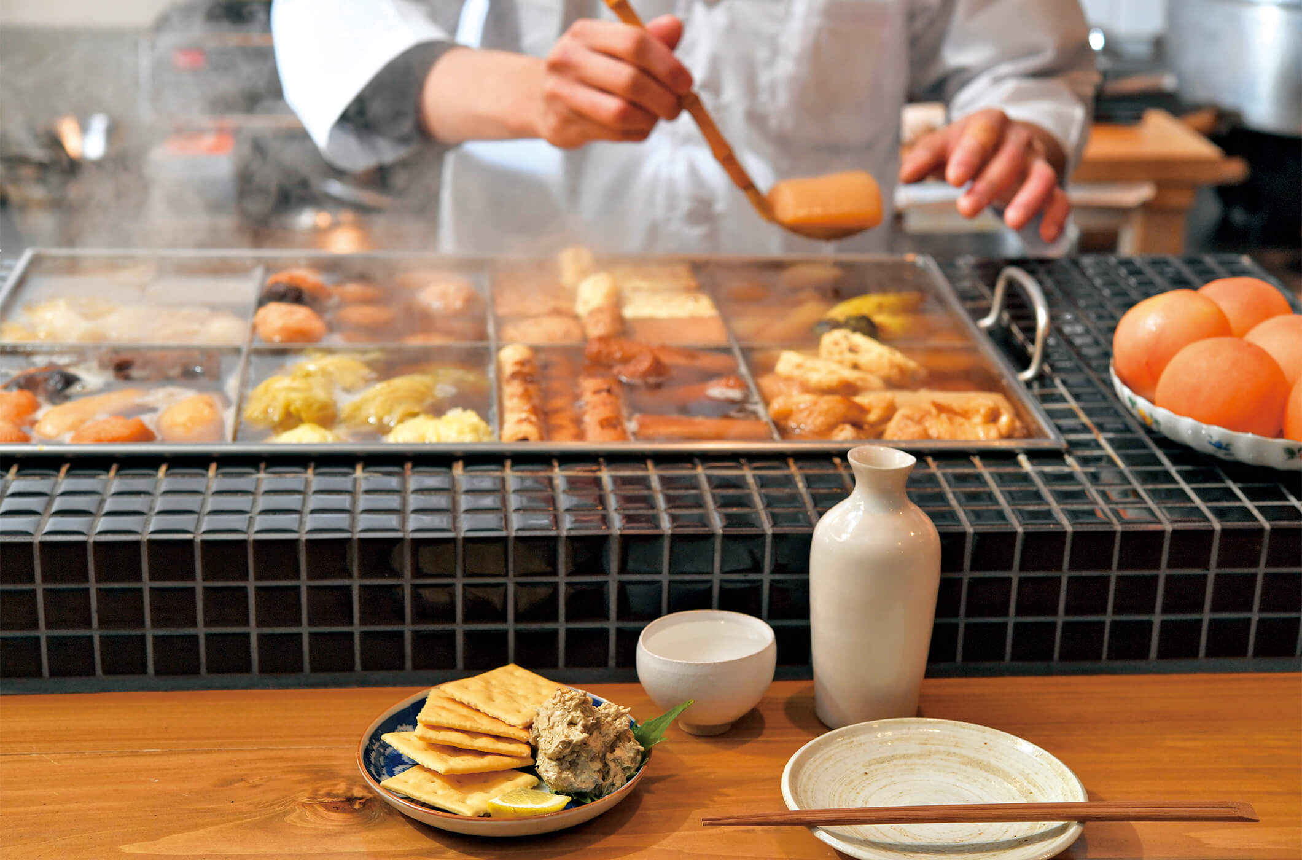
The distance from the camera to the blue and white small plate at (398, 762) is 79 centimeters.
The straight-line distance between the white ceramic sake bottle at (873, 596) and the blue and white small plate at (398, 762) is 22 centimeters.
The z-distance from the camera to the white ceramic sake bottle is 81 centimeters.
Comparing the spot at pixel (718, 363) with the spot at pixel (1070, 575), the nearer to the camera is the spot at pixel (1070, 575).
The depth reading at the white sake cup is 82 centimeters.
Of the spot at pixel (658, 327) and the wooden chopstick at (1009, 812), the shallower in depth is the wooden chopstick at (1009, 812).
